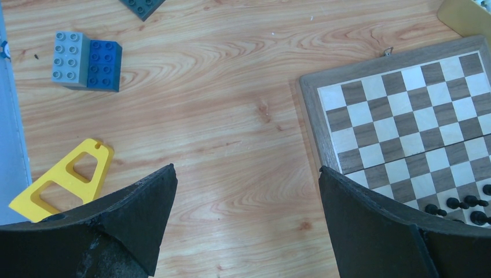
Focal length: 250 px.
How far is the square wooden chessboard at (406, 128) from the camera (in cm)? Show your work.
Actual size ≈ 21.5 cm
Opposite edges: (390, 55), (424, 207)
Apparent size = √((424 − 390)² + (207 − 55)²) = 156 px
Depth = focal length × actual size ÷ apparent size = 250 × 21.5 ÷ 156 = 34.5 cm
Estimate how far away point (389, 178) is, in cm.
33.7
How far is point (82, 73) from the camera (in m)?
0.311
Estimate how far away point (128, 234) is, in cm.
9.0
